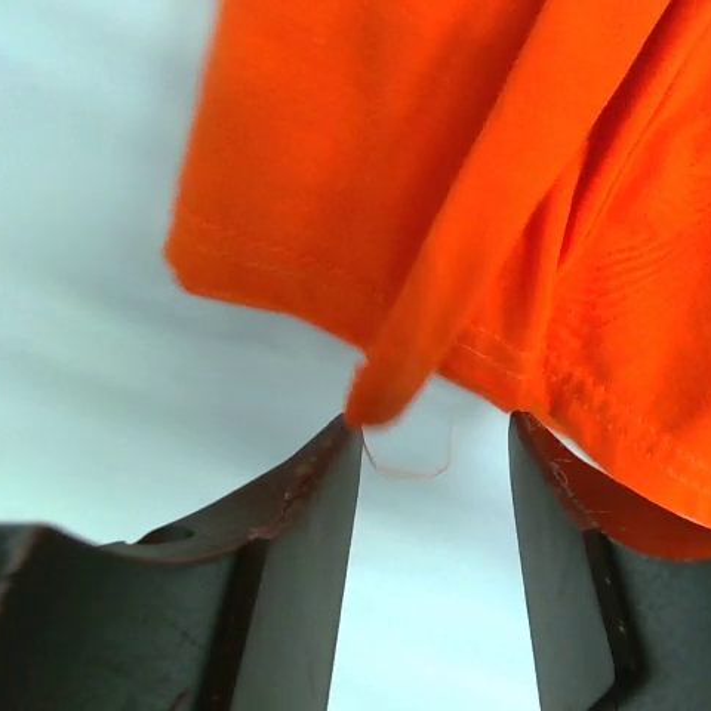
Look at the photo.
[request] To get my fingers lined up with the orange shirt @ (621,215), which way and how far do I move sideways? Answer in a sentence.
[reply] Seen from the wrist camera, the orange shirt @ (621,215) is offset from the fingertips by 1.7 in right.
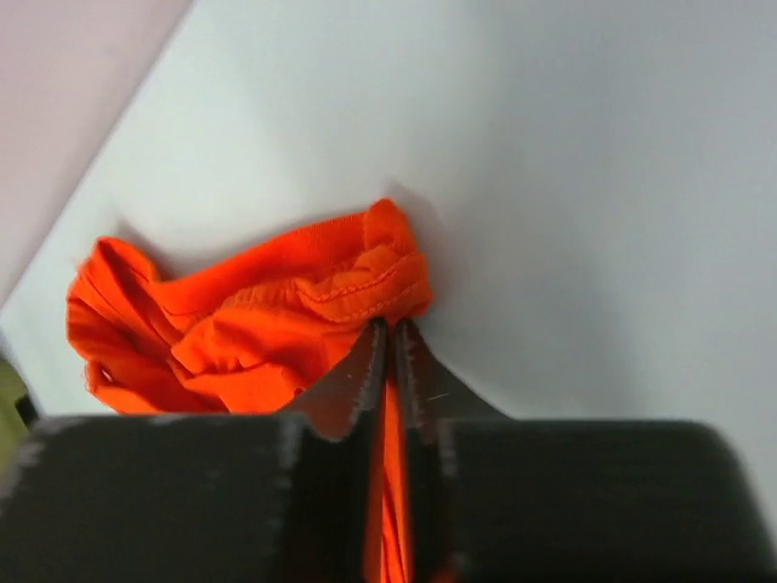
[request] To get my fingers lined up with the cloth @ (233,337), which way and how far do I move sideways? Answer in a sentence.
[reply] Seen from the wrist camera, the cloth @ (233,337) is offset from the fingertips by 2.3 in left.
